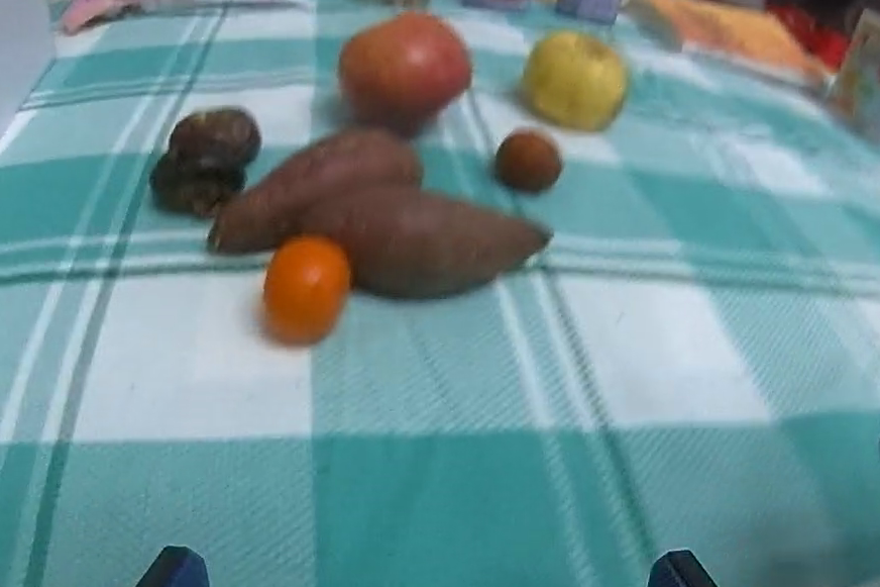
Judging by true size rather than image size, which is smaller: the small brown fruit located at column 530, row 157 or the red apple?
(A) the small brown fruit (B) the red apple
(A) the small brown fruit
Which direction in the image, down or up, should the small brown fruit located at column 530, row 157 be moved toward the red apple?
(A) up (B) down
(A) up
